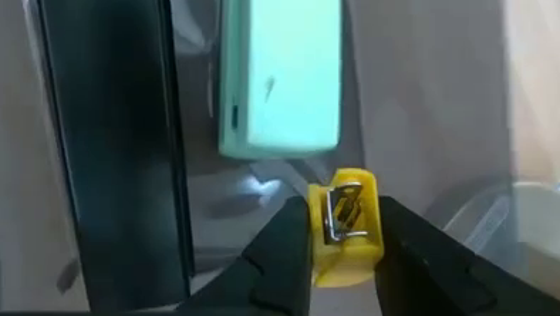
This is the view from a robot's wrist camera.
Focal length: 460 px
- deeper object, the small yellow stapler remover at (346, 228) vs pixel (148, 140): pixel (148, 140)
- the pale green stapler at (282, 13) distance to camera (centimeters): 13
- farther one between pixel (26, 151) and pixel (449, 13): pixel (449, 13)
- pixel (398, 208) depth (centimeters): 10
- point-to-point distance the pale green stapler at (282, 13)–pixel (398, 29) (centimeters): 8
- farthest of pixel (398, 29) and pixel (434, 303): pixel (398, 29)
